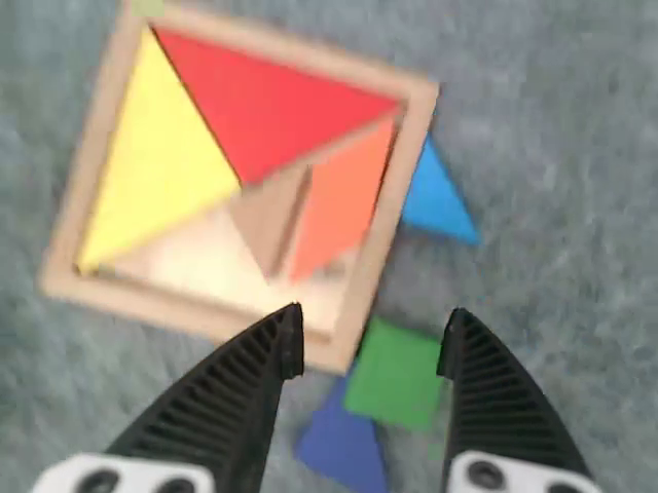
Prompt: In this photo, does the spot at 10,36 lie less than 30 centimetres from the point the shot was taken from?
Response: Yes

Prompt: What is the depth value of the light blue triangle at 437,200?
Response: 19.2 centimetres

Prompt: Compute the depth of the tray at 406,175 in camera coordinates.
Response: 19.1 centimetres

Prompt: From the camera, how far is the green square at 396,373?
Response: 19.0 centimetres

